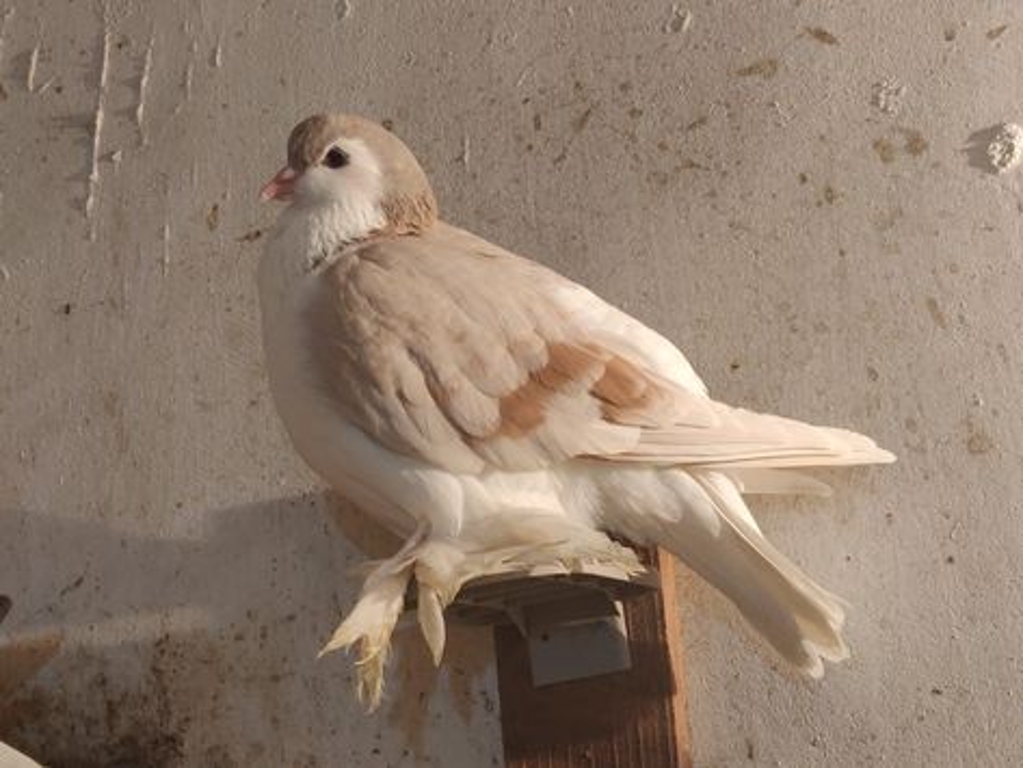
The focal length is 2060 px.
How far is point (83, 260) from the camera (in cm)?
114.8
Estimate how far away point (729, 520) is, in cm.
87.7
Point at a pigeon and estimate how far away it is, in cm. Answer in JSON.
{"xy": [509, 409], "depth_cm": 86.9}
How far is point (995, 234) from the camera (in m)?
0.98
